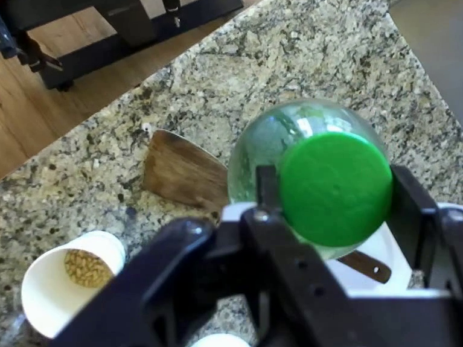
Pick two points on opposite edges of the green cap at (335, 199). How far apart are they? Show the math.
Actual span ~ 4.1 cm
Edge pixels: (335, 132), (335, 246)
Span in pixels = 246 - 132 = 114 px
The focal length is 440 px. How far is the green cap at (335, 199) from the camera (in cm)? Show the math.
Distance = focal length * actual span / span in pixels = 440 * 4.1 / 114 = 15.8 cm
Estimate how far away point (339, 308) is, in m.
0.08
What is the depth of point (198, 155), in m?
0.52
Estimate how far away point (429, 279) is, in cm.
12.9
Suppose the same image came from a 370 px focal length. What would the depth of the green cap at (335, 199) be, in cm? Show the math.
Distance = focal length * actual span / span in pixels = 370 * 4.1 / 114 = 13.3 cm
